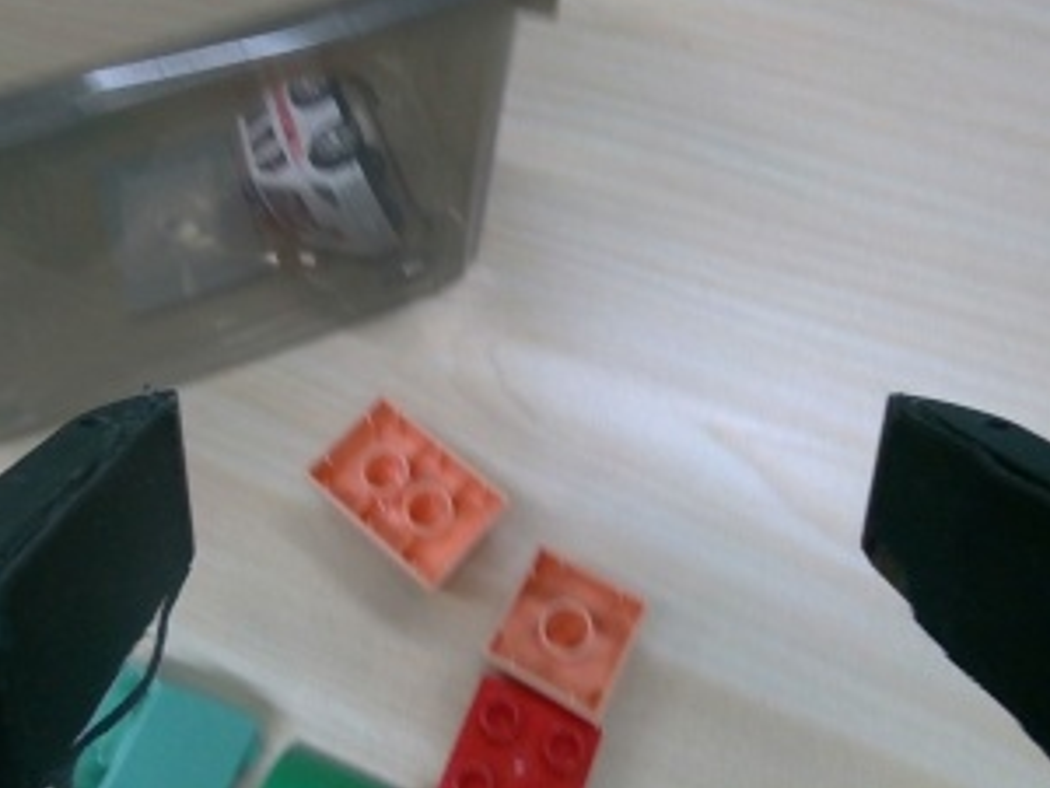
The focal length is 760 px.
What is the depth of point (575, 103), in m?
0.294
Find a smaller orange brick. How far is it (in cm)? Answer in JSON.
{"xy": [425, 506], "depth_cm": 20.6}
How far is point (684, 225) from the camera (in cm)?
26.7
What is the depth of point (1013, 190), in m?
0.271
